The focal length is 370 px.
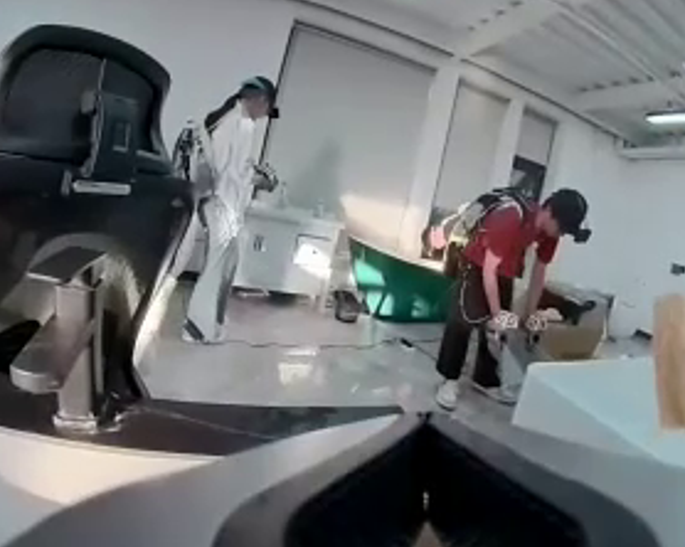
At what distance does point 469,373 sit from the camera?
93.71 inches

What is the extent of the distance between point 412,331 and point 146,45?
332.4cm

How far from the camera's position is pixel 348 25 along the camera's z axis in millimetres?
3119

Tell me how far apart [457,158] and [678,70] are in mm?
2408

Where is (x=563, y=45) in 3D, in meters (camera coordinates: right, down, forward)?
(1.956, -2.107, 2.629)

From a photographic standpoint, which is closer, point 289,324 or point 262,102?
point 262,102

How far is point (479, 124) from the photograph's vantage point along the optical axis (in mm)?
3645

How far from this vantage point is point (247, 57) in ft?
9.908

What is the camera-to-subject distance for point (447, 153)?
3.643 meters

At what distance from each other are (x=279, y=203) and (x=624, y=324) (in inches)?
165.80

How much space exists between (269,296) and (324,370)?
1.312m

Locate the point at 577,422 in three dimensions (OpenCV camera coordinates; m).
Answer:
(0.696, 0.482, 0.966)

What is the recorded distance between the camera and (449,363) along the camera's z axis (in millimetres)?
2191

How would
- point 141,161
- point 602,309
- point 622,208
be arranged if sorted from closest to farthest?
point 141,161 < point 602,309 < point 622,208

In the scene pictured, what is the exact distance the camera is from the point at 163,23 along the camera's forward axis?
9.056ft

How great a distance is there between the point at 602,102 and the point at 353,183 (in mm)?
2915

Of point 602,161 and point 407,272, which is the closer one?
point 407,272

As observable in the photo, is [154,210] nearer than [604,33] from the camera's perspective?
Yes

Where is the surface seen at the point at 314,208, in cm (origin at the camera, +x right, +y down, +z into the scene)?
(-27.9, -61.6, 354.2)

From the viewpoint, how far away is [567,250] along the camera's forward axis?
4.112 metres

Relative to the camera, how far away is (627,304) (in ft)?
12.668

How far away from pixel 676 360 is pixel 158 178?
2.311 ft

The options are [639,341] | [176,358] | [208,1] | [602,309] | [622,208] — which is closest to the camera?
[176,358]
